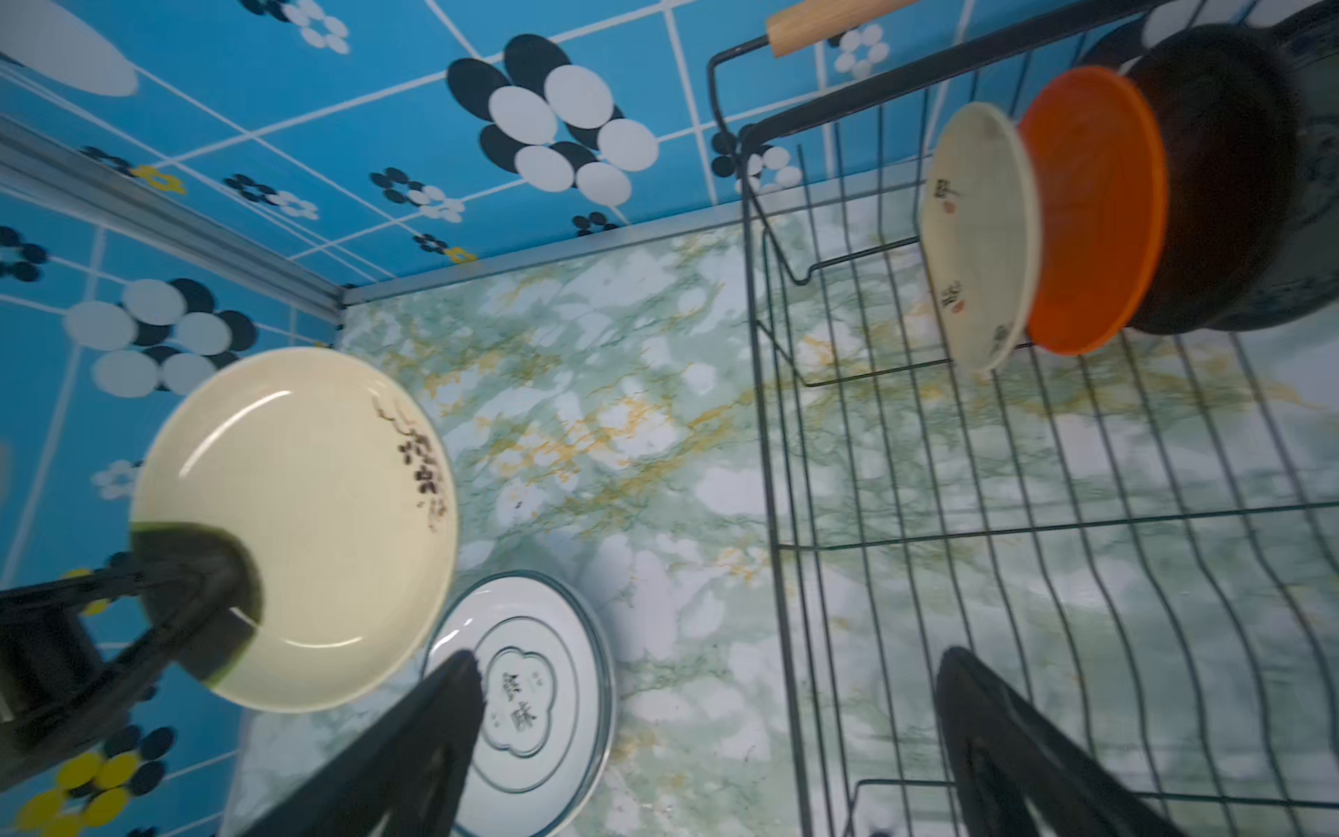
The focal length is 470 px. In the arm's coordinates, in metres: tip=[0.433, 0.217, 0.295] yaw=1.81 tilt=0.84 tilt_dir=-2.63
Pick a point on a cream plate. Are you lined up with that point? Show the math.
Cream plate: at (295, 457)
Going straight down, the gripper lands at: (808, 612)
Error right in the image ≈ -0.221 m
Error up in the image ≈ 0.069 m
Image right, in the arm's axes = (cos(yaw), sin(yaw)) = (cos(1.81), sin(1.81)) = (-0.237, 0.972)
Image up, in the arm's axes = (-sin(yaw), cos(yaw)) = (-0.972, -0.237)
Move = error right * image right + error up * image up = -0.221 * (-0.237, 0.972) + 0.069 * (-0.972, -0.237) = (-0.015, -0.231) m
Goal = tip + move = (0.433, 0.217) + (-0.015, -0.231) = (0.418, -0.014) m
Distance to move = sqrt((-0.015)^2 + (-0.231)^2) = 0.231 m
Lined up (within 0.02 m)? 0.231 >= 0.02, so no
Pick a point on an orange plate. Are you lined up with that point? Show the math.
Orange plate: at (1090, 126)
Going straight down, the gripper lands at: (808, 612)
Error right in the image ≈ 0.178 m
Error up in the image ≈ 0.239 m
Image right, in the arm's axes = (cos(yaw), sin(yaw)) = (cos(1.81), sin(1.81)) = (-0.237, 0.972)
Image up, in the arm's axes = (-sin(yaw), cos(yaw)) = (-0.972, -0.237)
Move = error right * image right + error up * image up = 0.178 * (-0.237, 0.972) + 0.239 * (-0.972, -0.237) = (-0.274, 0.116) m
Goal = tip + move = (0.433, 0.217) + (-0.274, 0.116) = (0.159, 0.333) m
Distance to move = sqrt((-0.274)^2 + 0.116^2) = 0.298 m
Lined up (within 0.02 m)? 0.298 >= 0.02, so no
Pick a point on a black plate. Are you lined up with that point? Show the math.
Black plate: at (1211, 79)
Going straight down, the gripper lands at: (808, 612)
Error right in the image ≈ 0.227 m
Error up in the image ≈ 0.243 m
Image right, in the arm's axes = (cos(yaw), sin(yaw)) = (cos(1.81), sin(1.81)) = (-0.237, 0.972)
Image up, in the arm's axes = (-sin(yaw), cos(yaw)) = (-0.972, -0.237)
Move = error right * image right + error up * image up = 0.227 * (-0.237, 0.972) + 0.243 * (-0.972, -0.237) = (-0.290, 0.163) m
Goal = tip + move = (0.433, 0.217) + (-0.290, 0.163) = (0.143, 0.380) m
Distance to move = sqrt((-0.290)^2 + 0.163^2) = 0.333 m
Lined up (within 0.02 m)? 0.333 >= 0.02, so no
